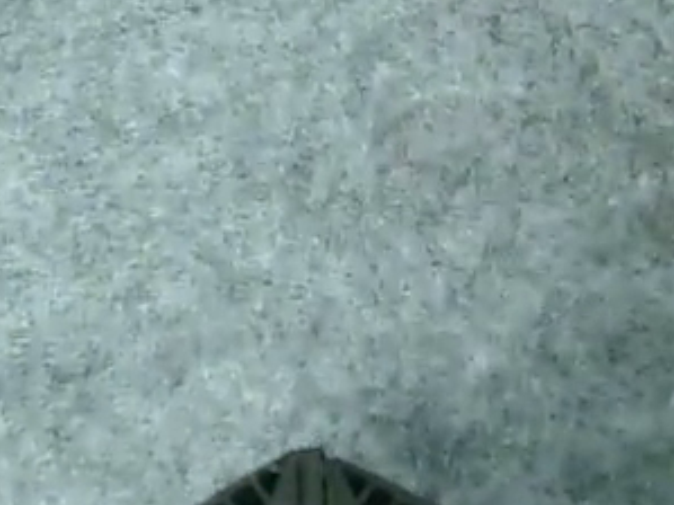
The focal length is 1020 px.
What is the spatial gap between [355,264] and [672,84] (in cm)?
6.9

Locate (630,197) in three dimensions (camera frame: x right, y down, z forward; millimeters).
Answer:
(52, -10, 179)

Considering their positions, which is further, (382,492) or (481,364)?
(481,364)

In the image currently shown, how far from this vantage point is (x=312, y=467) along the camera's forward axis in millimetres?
124

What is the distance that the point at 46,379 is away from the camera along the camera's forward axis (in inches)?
6.72

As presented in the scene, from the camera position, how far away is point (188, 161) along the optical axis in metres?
0.186

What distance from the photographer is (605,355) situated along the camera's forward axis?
0.549 ft

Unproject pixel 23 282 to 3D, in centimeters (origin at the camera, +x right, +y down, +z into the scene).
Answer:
(-5.4, 0.5, 17.8)

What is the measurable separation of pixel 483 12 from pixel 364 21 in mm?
23

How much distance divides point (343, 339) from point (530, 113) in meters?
0.055

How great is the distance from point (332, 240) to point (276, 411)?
32mm

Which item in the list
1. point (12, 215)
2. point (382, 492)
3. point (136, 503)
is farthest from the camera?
point (12, 215)

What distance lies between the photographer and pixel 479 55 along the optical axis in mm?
192

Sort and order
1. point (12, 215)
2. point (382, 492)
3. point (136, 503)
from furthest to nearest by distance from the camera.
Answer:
point (12, 215)
point (136, 503)
point (382, 492)

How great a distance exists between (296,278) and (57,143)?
5.1 cm

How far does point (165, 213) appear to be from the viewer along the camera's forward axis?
18.2cm

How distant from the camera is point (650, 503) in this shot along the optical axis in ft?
0.516

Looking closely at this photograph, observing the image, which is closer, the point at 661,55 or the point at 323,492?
the point at 323,492

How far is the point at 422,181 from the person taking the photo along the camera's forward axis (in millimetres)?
182

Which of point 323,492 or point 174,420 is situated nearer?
point 323,492

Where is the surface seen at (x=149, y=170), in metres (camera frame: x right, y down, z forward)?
(-0.033, -0.015, 0.185)

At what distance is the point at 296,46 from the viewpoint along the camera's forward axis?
0.638 ft

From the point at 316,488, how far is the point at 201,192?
0.077 m
